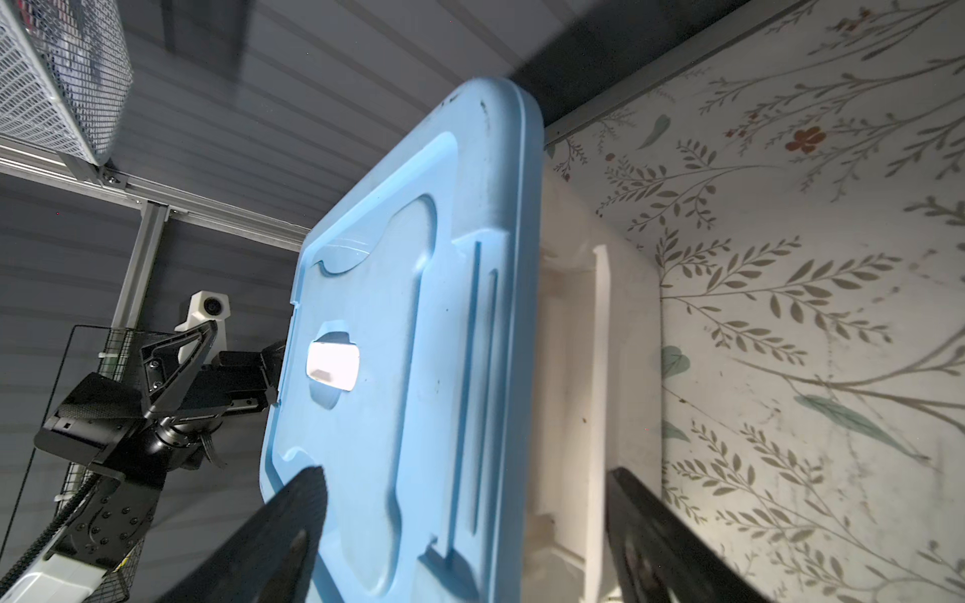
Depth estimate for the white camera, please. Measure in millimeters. 394 mm
